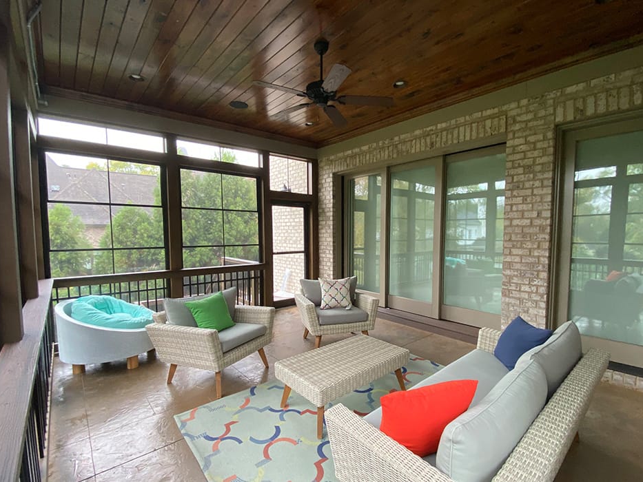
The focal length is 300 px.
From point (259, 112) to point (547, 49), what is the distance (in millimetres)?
3233

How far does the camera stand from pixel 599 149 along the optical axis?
2.77 meters

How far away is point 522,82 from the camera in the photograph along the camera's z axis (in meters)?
3.06

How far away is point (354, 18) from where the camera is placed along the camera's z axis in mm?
2253

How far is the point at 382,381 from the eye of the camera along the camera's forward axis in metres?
2.74

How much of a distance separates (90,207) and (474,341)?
192 inches

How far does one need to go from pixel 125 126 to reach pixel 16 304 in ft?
9.69

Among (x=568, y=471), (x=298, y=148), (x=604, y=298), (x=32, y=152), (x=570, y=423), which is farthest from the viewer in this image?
(x=298, y=148)

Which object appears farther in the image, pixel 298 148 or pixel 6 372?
pixel 298 148

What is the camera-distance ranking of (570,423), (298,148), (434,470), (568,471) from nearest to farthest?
(434,470) → (570,423) → (568,471) → (298,148)

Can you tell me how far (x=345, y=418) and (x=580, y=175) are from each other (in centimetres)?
324

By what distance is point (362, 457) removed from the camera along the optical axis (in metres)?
1.21

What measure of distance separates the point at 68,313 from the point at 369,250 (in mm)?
3926

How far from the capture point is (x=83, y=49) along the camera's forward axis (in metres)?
2.75

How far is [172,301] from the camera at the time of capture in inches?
111

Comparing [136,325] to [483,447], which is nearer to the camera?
[483,447]

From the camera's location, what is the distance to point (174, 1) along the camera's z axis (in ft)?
7.05

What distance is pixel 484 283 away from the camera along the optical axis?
3.71m

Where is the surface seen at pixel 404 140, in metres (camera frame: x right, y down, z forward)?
(1.18, -1.43, 4.24)

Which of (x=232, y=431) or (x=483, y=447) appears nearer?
(x=483, y=447)

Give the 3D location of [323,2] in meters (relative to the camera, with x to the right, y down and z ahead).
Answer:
(0.02, -1.65, 2.10)

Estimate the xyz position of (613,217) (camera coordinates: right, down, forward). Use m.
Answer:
(2.73, -0.22, 2.70)

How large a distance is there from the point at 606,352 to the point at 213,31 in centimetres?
363
